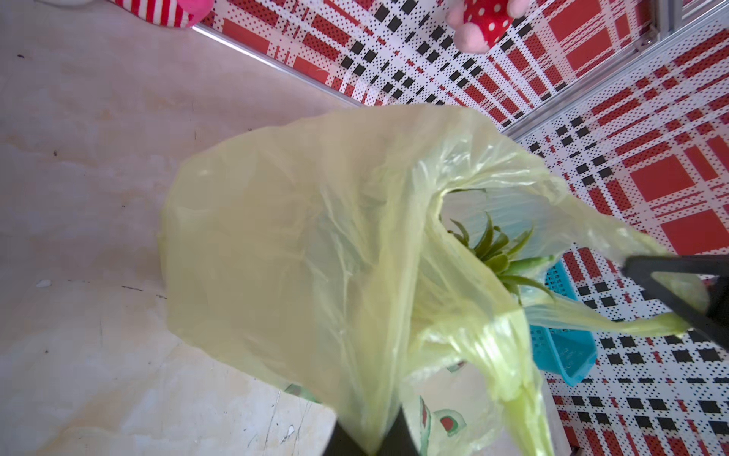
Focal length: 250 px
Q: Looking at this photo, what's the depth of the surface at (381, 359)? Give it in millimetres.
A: 76
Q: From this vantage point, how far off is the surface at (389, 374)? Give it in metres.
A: 0.074
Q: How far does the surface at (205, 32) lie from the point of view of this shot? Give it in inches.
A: 14.0
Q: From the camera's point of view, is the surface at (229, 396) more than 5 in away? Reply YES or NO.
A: YES
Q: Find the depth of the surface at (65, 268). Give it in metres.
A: 0.193
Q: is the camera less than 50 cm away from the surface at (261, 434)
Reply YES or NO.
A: YES
